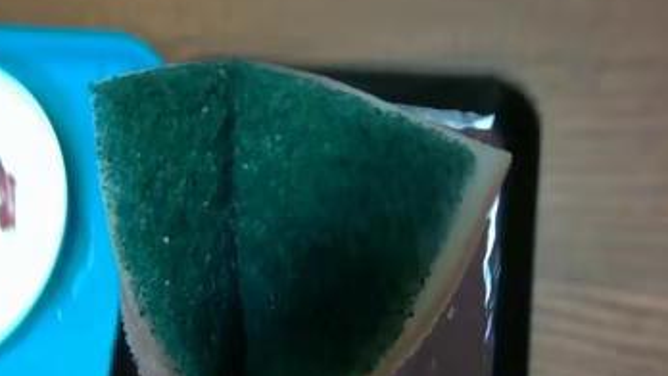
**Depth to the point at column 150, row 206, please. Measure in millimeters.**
84 mm

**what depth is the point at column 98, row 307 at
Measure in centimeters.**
32.8 cm

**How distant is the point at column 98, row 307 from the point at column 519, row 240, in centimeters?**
21.9 cm

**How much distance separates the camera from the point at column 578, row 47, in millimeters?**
350 mm

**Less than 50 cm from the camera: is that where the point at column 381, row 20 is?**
Yes

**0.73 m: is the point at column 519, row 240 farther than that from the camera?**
No

